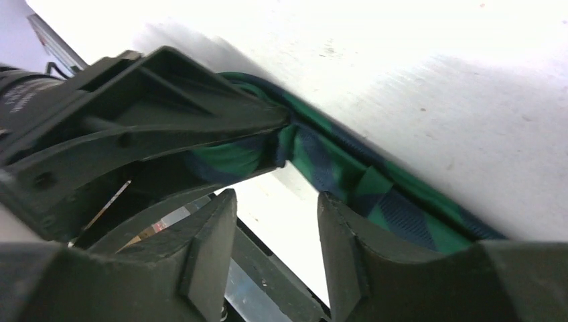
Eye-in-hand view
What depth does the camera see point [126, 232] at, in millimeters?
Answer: 160 mm from the camera.
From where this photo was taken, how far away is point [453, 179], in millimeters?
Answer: Roughly 119 mm.
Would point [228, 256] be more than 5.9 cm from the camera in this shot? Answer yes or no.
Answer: Yes.
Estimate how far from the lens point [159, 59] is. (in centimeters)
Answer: It's about 16 cm away.
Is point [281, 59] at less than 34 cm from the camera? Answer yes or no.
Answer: Yes.
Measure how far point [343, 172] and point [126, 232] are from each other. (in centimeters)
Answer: Close to 12 cm.
